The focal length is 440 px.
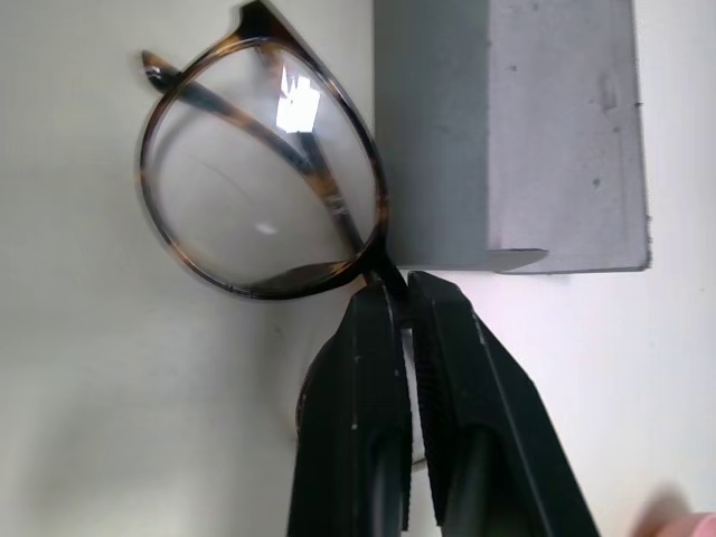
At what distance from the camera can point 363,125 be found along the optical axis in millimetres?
116

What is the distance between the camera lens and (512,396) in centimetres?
6.3

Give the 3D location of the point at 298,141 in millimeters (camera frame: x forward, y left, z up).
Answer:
(107, 13, 31)

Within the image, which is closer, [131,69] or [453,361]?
[453,361]

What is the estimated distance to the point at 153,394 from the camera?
0.292 feet

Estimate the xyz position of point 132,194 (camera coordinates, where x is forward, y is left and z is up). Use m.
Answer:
(0.088, 0.044, 0.015)

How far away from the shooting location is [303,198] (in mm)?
110

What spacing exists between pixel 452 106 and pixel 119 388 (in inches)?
3.94

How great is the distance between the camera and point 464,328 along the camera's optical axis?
7.2 centimetres

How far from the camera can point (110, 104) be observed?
0.086 meters

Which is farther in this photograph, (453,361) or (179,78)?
(179,78)

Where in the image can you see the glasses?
(263, 179)

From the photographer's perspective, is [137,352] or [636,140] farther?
[636,140]

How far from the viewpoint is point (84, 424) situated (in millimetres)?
81

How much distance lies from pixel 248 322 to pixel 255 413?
0.021 m

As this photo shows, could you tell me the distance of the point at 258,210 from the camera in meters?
0.104
